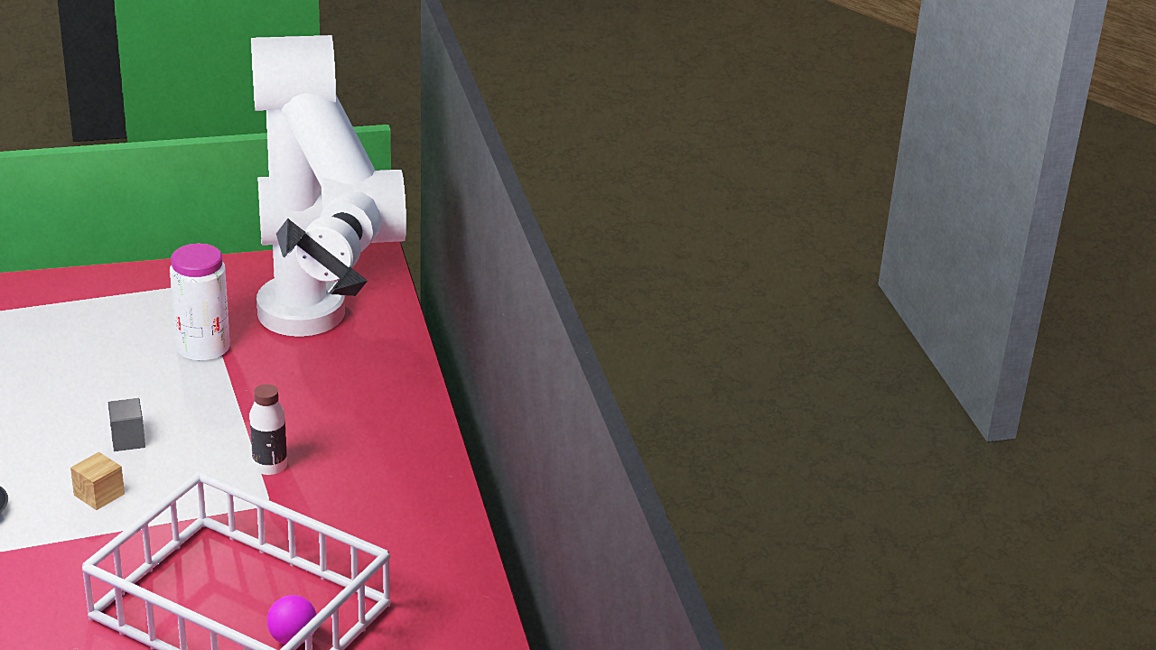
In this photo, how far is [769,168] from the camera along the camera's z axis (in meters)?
4.95

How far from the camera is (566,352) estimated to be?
2.04m

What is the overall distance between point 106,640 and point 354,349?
2.118 ft

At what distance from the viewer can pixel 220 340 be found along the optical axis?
2650mm

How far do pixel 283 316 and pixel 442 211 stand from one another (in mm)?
270

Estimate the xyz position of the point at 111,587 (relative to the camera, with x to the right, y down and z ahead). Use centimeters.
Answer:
(-54.7, 30.8, 226.4)

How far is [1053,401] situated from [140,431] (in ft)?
7.51

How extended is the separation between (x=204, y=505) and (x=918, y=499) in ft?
6.11

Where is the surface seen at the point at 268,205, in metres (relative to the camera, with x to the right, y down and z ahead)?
(-0.421, -0.163, 2.623)

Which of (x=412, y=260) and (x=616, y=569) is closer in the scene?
(x=616, y=569)

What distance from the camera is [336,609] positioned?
2.14 meters

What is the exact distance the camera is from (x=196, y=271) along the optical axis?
8.451 feet

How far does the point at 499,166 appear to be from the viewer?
2.32 metres

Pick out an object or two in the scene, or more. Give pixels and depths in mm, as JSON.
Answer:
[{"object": "ball", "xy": [289, 617], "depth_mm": 2160}, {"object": "jar", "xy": [200, 302], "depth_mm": 2600}]

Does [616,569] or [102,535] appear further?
[102,535]

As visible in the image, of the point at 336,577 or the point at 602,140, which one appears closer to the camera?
the point at 336,577

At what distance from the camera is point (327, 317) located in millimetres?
2719

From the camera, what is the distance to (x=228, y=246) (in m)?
3.07
